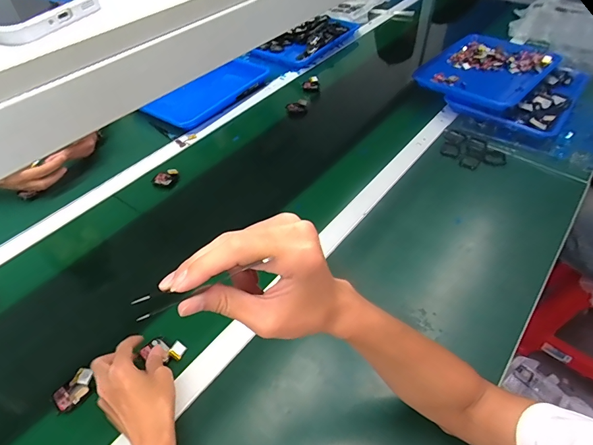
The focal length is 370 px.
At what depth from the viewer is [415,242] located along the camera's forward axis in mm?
656

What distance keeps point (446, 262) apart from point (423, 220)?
0.100m

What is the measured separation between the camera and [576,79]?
89.8 cm

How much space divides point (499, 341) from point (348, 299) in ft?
1.193

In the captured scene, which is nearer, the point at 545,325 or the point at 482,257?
the point at 482,257

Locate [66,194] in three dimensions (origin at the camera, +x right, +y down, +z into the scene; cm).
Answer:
(-50.6, -6.2, 82.3)

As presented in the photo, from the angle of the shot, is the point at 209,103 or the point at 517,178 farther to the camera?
the point at 209,103

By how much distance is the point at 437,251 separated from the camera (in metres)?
0.639

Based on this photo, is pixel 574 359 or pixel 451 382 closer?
pixel 451 382

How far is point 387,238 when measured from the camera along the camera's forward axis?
64.3 cm

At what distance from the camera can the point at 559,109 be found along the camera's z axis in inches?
32.46

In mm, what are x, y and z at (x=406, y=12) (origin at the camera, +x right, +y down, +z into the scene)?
(387, -738, 1313)

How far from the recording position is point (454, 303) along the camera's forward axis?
560 mm

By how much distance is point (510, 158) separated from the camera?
77.7 cm

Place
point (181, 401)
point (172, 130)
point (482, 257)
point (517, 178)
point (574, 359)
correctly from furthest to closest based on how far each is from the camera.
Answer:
point (574, 359)
point (172, 130)
point (517, 178)
point (482, 257)
point (181, 401)

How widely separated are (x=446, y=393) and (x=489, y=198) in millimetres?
489

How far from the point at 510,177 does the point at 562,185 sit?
0.095 m

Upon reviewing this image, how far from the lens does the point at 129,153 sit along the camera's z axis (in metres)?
0.867

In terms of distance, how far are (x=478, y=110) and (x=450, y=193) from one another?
0.231 m

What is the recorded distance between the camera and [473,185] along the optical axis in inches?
30.08

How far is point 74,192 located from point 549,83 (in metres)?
1.124

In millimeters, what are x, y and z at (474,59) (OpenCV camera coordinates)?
(455, -418, 959)

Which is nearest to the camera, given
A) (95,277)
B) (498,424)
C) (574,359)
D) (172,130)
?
(498,424)
